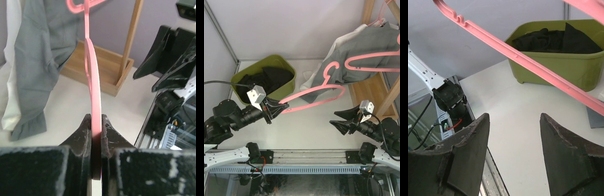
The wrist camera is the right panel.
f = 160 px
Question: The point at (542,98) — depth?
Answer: 59.4 cm

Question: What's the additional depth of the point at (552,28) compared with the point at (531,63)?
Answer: 46.0 cm

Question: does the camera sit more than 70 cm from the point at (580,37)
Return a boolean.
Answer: false

